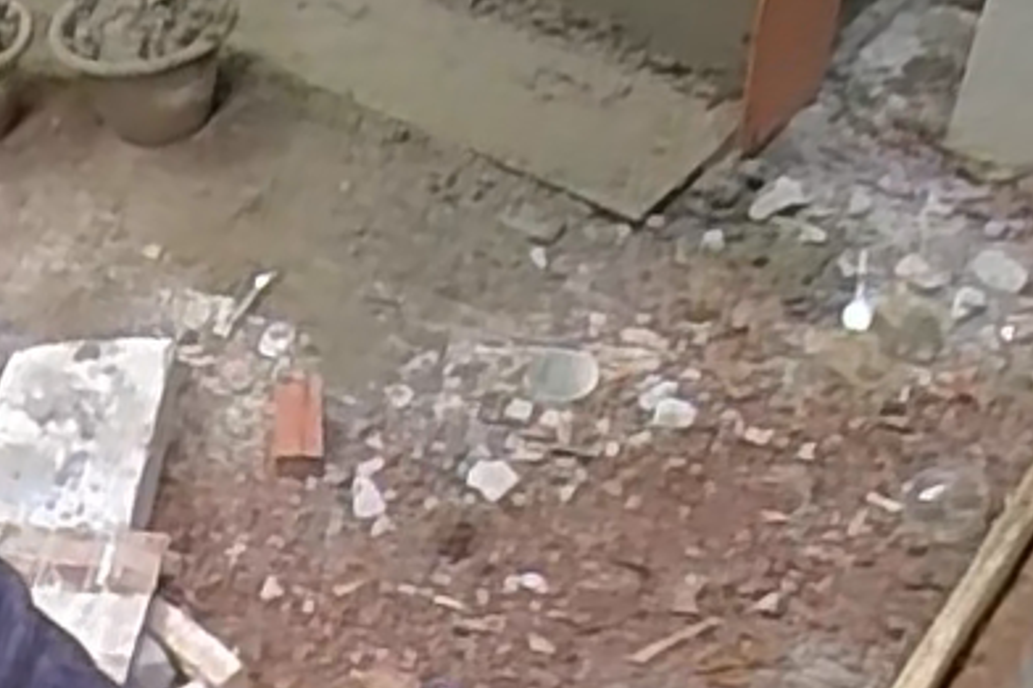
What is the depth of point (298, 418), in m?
1.855
